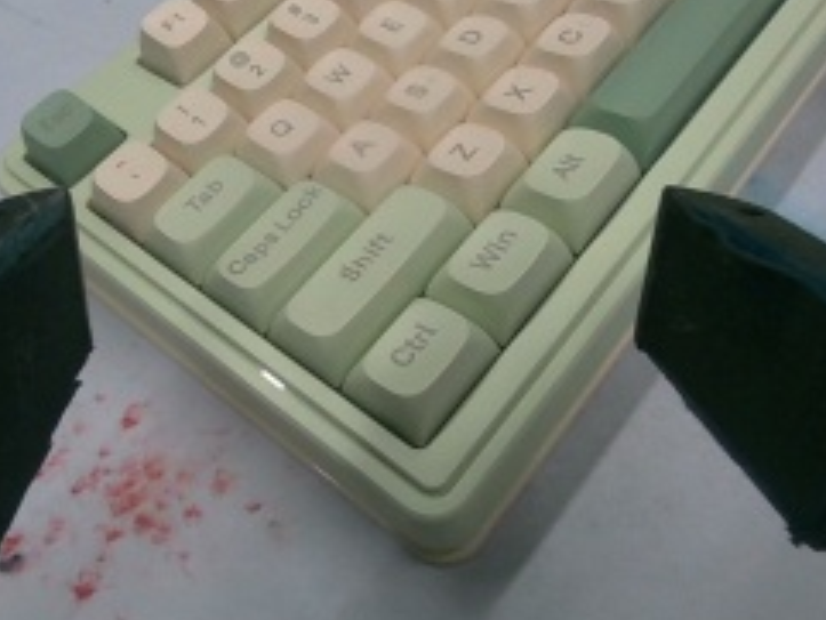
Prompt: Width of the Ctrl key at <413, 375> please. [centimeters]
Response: Edge to edge, the Ctrl key at <413, 375> spans 2.2 cm.

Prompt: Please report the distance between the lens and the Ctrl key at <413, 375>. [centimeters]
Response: Looking through the camera, the Ctrl key at <413, 375> is about 12.3 cm away.

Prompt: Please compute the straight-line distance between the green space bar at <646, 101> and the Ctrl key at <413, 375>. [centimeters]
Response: distance from the green space bar at <646, 101> to the Ctrl key at <413, 375> is roughly 7.3 cm

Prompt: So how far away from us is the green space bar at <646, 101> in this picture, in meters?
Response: From the lens, the green space bar at <646, 101> is about 0.144 m away.

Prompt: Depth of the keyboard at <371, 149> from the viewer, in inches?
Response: The keyboard at <371, 149> has a depth from the camera of 6.0 in.

